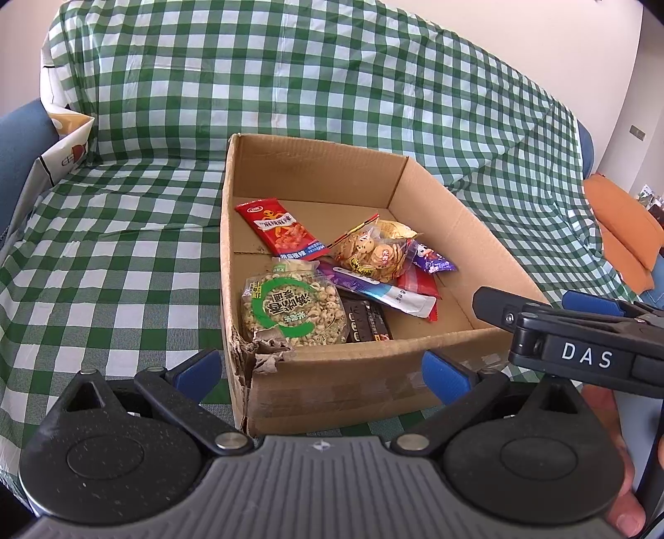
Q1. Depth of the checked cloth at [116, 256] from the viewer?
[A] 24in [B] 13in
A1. [B] 13in

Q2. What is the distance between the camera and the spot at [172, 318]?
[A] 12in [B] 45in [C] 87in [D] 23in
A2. [A] 12in

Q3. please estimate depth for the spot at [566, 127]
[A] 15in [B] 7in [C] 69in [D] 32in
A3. [D] 32in

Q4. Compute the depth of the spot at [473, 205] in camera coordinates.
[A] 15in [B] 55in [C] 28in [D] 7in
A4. [C] 28in

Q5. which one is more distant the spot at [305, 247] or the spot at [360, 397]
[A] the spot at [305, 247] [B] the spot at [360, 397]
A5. [A] the spot at [305, 247]

